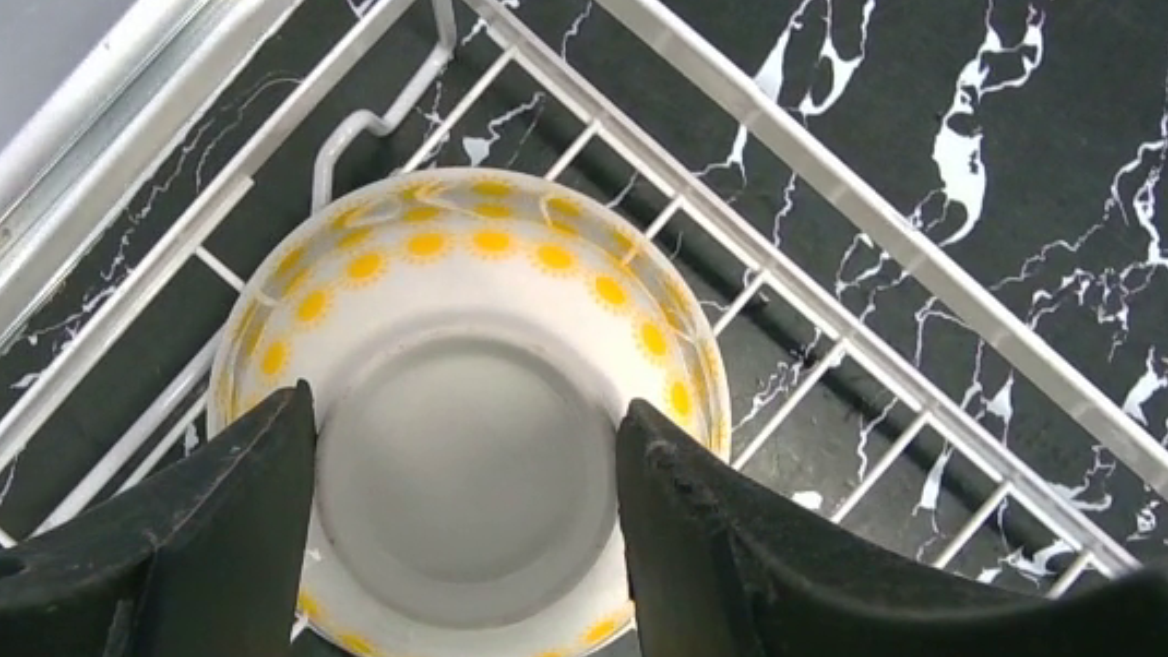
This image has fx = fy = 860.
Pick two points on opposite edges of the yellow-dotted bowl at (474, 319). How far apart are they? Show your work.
True size ≈ 9.6 cm
Edges: (364, 190), (596, 648)
Apparent size = √((596 − 364)² + (648 − 190)²) = 513 px
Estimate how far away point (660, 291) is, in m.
0.17
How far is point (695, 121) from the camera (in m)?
0.25
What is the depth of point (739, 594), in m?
0.08
